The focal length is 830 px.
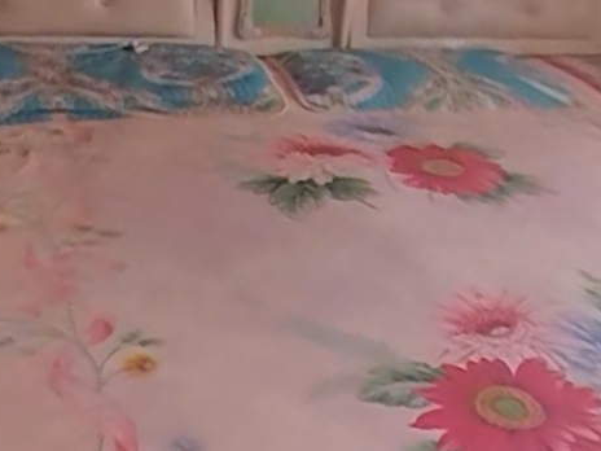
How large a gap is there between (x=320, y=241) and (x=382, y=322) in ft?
0.768

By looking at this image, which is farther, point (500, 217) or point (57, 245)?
point (500, 217)

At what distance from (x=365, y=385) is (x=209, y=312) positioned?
0.772ft

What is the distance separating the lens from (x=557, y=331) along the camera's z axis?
107.2 centimetres

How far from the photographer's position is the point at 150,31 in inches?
71.60

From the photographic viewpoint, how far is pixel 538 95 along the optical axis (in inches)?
76.15

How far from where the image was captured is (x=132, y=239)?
1198mm

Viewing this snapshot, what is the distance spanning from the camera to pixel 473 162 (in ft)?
5.233

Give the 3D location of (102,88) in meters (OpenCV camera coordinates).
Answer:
(-0.387, -0.268, 1.610)

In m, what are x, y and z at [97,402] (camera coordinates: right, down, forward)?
(-0.217, 0.189, 0.877)

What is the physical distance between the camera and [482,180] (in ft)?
5.164

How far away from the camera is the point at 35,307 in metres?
1.015

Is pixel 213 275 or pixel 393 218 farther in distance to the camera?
pixel 393 218

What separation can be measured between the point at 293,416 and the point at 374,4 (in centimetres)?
138.1

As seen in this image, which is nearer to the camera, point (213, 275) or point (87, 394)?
point (87, 394)

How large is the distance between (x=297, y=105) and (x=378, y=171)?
310 millimetres

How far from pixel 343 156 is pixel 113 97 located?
0.467 meters

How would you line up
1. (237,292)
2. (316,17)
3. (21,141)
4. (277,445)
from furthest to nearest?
(316,17) > (21,141) > (237,292) > (277,445)

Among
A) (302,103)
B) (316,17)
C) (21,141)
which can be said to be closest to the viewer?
(21,141)

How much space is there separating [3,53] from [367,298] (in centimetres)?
100.0

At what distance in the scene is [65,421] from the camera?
2.797 feet

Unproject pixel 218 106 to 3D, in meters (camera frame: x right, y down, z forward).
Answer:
(-0.162, -0.234, 1.628)

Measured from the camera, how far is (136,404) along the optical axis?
2.862 ft
